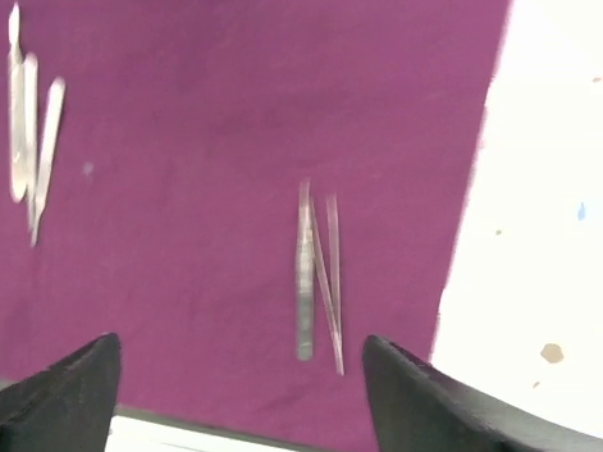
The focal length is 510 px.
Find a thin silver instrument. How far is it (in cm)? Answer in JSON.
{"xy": [305, 286], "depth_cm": 36.5}
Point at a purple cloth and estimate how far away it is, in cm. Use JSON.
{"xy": [223, 87], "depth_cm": 34.4}
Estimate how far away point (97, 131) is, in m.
0.368
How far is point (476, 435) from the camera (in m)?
0.077
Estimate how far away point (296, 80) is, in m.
0.334
